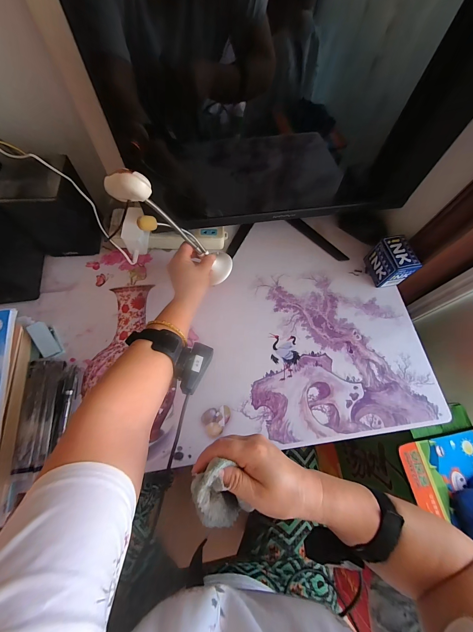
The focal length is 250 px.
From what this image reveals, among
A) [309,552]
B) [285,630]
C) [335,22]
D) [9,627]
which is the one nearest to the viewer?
[9,627]

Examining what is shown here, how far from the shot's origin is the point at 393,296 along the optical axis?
1.650 feet

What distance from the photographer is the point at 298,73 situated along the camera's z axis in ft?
2.947

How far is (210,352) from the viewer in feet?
1.198

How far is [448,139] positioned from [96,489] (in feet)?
2.084

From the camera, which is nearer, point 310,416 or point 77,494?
point 77,494

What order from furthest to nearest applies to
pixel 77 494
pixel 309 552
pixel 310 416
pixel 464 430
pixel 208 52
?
pixel 208 52 > pixel 464 430 > pixel 310 416 > pixel 309 552 > pixel 77 494

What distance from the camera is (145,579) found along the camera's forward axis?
46.0 cm

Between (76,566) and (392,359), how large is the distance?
49.8cm

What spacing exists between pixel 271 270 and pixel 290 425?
0.976ft

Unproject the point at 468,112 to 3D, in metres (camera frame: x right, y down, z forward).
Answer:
(0.335, -0.293, 0.357)

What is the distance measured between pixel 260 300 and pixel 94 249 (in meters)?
0.355

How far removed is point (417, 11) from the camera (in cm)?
53.9

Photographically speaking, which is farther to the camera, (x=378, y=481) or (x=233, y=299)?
(x=378, y=481)

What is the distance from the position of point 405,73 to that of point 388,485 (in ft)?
3.147

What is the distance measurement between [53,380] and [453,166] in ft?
2.335

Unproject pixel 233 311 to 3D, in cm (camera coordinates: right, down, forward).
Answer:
(-0.6, -0.9, 48.3)

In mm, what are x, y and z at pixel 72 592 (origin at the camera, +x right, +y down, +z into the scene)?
(-100, 169, 152)

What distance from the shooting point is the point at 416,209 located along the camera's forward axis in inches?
17.95

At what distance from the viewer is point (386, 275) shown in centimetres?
47.4

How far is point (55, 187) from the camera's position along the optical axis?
1.279 feet

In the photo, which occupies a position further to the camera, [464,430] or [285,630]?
[464,430]

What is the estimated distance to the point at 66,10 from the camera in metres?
0.215
